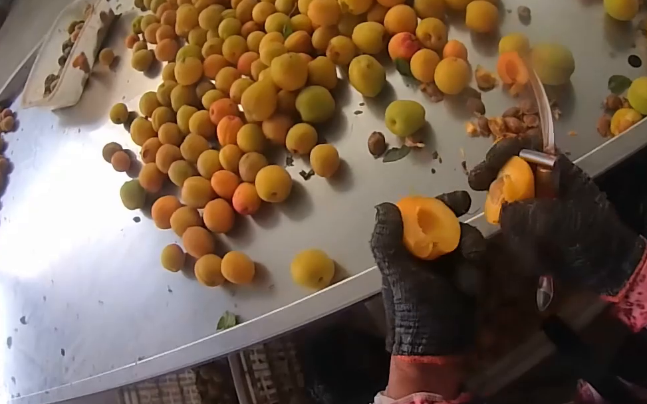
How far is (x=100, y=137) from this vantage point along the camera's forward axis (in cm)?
73.9

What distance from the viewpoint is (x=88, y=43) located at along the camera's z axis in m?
0.780

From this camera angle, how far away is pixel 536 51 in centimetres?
38.9

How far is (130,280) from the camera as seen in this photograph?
58.7 centimetres

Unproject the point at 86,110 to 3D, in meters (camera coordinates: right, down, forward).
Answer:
(-0.552, -0.192, 0.807)

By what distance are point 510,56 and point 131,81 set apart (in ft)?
2.270

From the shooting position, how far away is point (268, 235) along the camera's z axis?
52.9 centimetres

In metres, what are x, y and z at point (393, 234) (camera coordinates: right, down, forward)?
(0.050, 0.024, 0.293)

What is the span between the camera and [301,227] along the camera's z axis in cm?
52.4

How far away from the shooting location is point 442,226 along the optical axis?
30.5 centimetres

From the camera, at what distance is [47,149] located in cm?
78.9

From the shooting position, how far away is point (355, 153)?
1.650ft

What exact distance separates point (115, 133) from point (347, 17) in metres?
0.514

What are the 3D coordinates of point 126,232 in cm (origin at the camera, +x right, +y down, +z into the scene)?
(-32.4, 5.5, 61.5)
